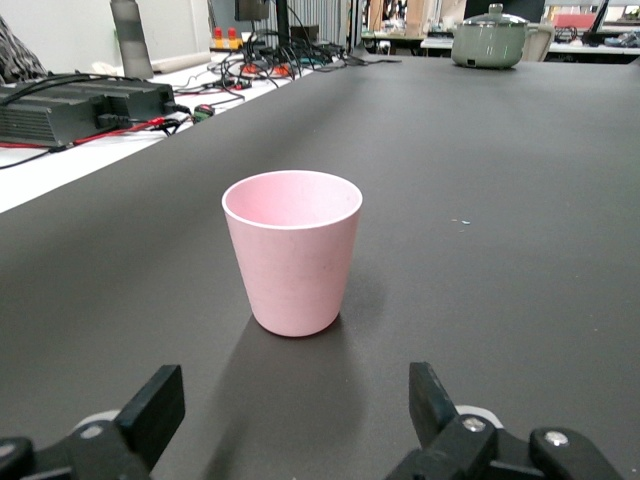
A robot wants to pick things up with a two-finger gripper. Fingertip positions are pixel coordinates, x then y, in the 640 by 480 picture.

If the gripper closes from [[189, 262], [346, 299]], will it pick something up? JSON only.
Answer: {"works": false, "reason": "slips"}

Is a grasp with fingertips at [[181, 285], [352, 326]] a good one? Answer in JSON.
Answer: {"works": false, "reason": "misses"}

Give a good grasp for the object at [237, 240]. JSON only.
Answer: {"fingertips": [[216, 244], [370, 238]]}

